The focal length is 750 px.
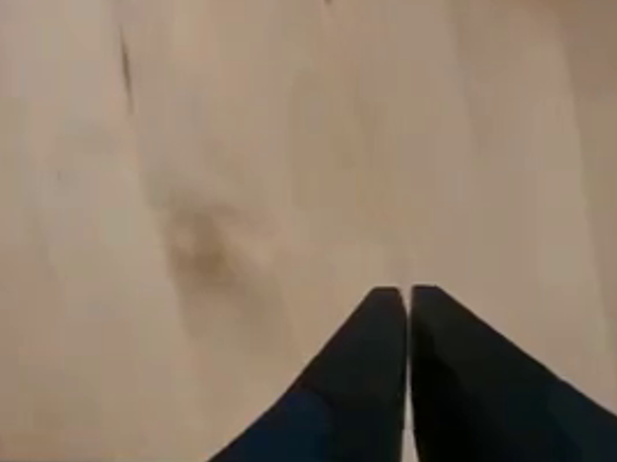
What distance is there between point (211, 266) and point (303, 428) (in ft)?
0.866

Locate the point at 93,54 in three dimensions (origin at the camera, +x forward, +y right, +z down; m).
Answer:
(0.307, -0.089, -0.073)

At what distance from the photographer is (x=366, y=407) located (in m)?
0.069

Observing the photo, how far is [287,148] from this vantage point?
0.319 meters

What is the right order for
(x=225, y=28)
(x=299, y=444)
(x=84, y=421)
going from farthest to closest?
(x=84, y=421) → (x=225, y=28) → (x=299, y=444)

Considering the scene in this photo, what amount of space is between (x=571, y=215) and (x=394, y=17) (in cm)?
12.0

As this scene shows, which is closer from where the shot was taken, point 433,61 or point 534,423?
point 534,423

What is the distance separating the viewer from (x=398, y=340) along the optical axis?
86 millimetres

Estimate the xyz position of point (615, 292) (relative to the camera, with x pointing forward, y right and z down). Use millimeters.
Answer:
(342, 142, 28)

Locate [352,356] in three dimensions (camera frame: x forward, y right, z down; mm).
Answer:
(80, 5, 13)

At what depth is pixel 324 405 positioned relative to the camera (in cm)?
6.9

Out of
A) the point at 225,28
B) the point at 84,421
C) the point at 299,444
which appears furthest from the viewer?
the point at 84,421

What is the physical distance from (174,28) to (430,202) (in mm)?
132

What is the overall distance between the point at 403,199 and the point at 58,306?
15.5cm

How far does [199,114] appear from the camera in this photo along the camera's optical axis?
1.031 feet

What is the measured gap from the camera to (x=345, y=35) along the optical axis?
1.027ft

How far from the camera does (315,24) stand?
311 mm

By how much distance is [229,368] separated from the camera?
334 millimetres

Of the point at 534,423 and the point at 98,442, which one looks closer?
the point at 534,423

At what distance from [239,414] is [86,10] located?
185 millimetres

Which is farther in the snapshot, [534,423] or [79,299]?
[79,299]

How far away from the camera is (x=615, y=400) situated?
1.153 ft

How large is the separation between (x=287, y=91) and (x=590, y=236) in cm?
15.2
